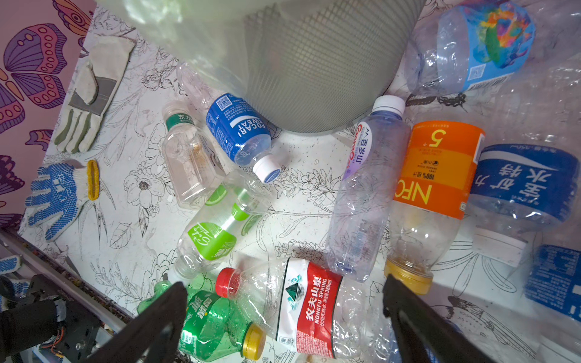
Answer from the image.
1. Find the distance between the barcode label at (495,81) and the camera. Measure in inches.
8.1 inches
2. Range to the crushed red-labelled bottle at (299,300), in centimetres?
22.4 centimetres
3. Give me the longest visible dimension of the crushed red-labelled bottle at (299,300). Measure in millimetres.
169 millimetres
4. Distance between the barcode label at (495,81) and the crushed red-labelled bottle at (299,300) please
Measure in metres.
0.291 metres
